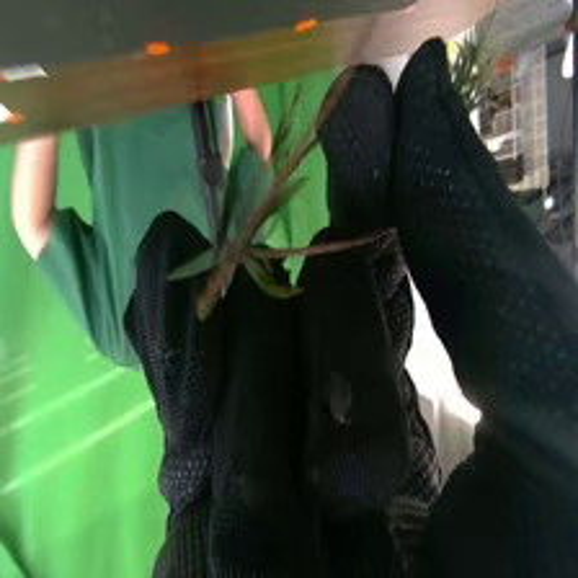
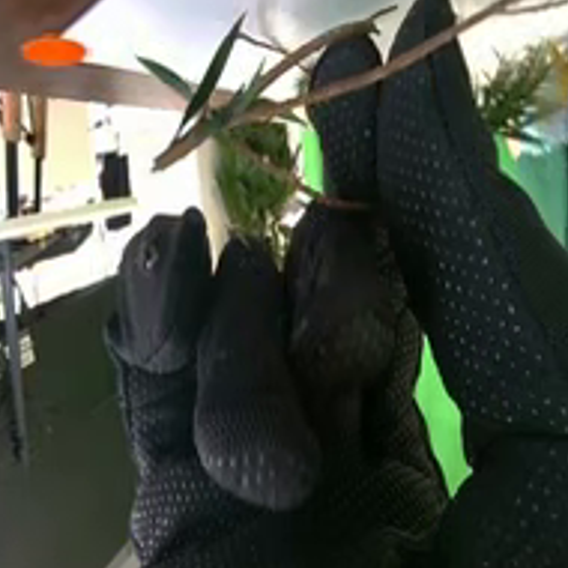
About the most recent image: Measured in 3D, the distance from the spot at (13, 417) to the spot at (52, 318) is 0.4 ft.
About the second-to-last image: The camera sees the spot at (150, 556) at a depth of 4.5 ft.
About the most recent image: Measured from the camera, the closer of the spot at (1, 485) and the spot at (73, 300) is the spot at (1, 485).
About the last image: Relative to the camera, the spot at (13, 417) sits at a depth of 1.9 ft.
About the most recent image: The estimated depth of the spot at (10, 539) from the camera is 2.0 ft.
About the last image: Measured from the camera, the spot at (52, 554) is 2.1 ft away.
